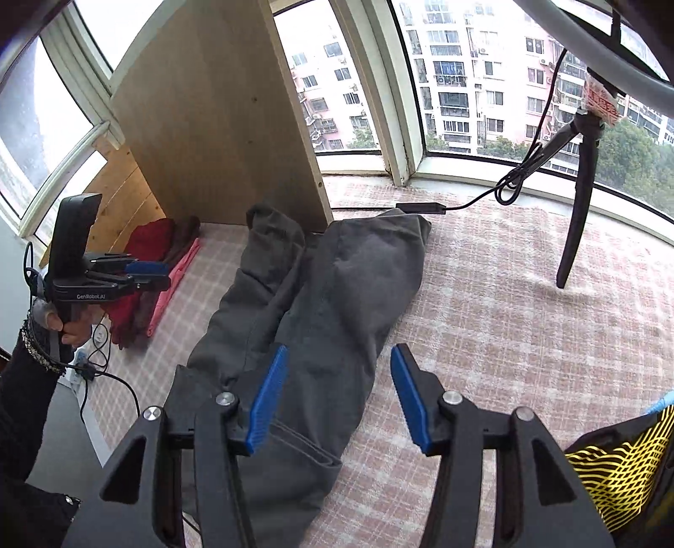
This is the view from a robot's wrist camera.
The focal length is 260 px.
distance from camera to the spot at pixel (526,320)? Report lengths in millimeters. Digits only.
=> 220
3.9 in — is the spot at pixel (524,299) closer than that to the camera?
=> No
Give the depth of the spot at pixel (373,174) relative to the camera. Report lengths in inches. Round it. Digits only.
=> 16
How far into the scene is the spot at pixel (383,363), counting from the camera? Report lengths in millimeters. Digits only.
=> 255
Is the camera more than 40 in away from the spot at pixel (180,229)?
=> No
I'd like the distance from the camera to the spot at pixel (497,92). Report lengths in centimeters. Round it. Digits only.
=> 24
